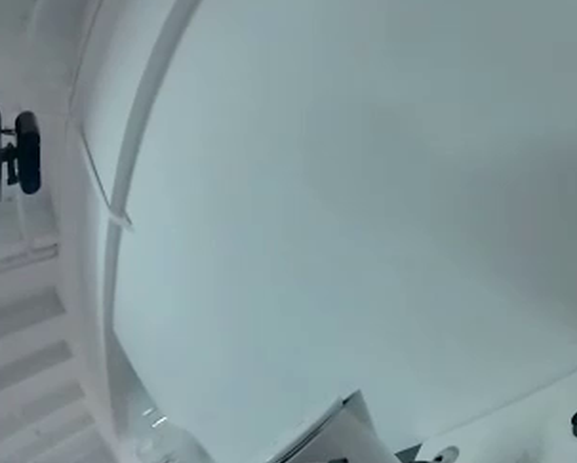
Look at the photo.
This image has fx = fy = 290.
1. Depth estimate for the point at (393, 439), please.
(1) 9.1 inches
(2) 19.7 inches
(2) 19.7 inches
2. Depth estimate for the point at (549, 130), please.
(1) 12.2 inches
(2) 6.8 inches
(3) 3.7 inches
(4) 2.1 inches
(1) 12.2 inches
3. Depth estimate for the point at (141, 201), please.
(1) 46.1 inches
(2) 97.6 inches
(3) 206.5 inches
(1) 46.1 inches
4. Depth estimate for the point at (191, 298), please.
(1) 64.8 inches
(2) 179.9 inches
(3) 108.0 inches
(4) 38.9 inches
(4) 38.9 inches
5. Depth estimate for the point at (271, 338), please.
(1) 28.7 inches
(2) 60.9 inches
(1) 28.7 inches
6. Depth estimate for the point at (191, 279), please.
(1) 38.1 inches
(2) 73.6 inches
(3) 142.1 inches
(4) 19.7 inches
(1) 38.1 inches
